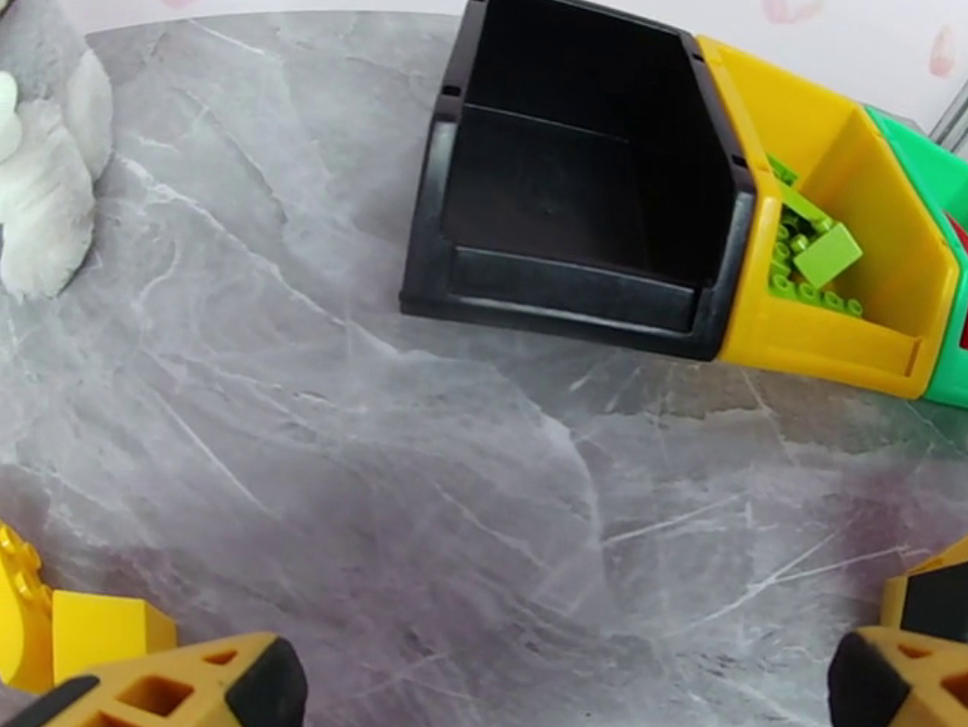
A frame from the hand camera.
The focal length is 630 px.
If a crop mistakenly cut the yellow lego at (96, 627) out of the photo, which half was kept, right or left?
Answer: Right.
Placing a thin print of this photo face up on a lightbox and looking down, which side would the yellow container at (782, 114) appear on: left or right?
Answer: Right.
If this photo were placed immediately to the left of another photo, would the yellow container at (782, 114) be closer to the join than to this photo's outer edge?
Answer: Yes.
